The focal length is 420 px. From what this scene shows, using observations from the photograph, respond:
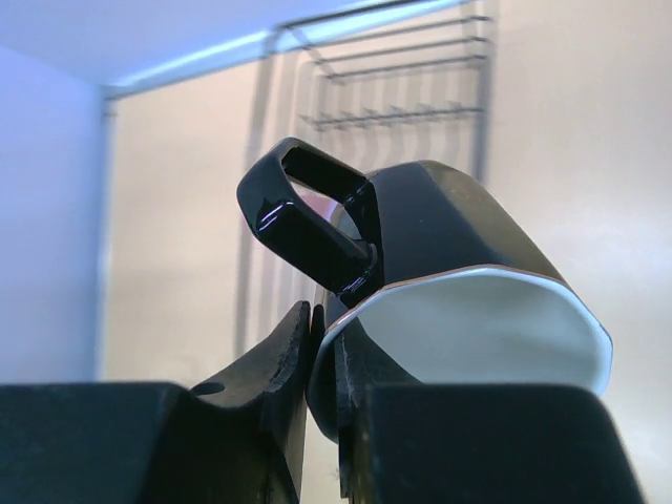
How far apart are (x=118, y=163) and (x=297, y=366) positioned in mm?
810

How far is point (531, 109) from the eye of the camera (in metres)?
0.448

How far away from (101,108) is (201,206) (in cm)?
34.1

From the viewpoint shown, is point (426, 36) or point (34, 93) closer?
point (426, 36)

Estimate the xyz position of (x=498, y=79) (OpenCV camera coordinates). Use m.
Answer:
(0.181, -0.199, 0.467)

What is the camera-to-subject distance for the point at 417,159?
503 millimetres

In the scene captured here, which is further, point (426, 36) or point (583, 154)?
point (426, 36)

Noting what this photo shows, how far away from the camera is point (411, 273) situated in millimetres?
100

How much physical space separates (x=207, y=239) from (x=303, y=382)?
1.900ft

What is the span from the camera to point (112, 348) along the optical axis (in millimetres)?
732

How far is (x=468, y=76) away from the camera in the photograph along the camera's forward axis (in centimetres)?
48.3

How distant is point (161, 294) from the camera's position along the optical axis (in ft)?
2.253

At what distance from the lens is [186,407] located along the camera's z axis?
0.038 meters

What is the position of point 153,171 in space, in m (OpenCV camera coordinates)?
(-0.321, -0.146, 0.721)

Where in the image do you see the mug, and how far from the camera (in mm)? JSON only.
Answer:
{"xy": [453, 247], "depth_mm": 105}

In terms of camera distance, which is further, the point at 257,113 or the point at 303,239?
the point at 257,113

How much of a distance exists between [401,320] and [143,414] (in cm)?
11.5

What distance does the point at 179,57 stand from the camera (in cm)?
67.8
